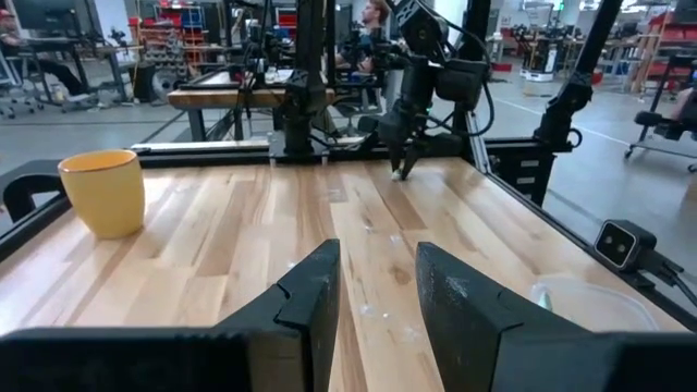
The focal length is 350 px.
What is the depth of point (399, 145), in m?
0.638
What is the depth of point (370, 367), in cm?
29.2
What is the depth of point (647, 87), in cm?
430.7
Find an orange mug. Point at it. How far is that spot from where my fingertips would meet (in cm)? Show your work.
Where the fingertips would meet: at (383, 261), depth: about 11.0 cm
Orange mug: at (100, 173), depth: about 42.6 cm
Forward = object depth - fingertip depth = 42.6 - 11.0 = 31.6 cm
Right of the fingertips: about -31.5 cm
Down from the fingertips: about -5.1 cm
Straight-line distance = sqrt(forward^2 + right^2 + down^2) = sqrt(31.6^2 + (-31.5)^2 + (-5.1)^2) = 44.9 cm
